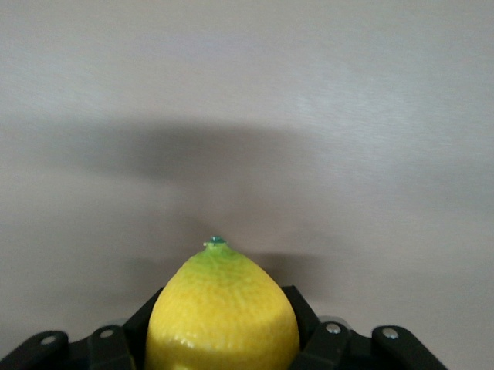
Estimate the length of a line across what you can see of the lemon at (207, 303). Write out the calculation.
Real size ~ 5.1 cm
Edges: (155, 303), (289, 303)
Size in the image = 289 - 155 = 134 px
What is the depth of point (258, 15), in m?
0.16
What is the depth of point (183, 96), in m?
0.17
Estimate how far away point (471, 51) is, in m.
0.16
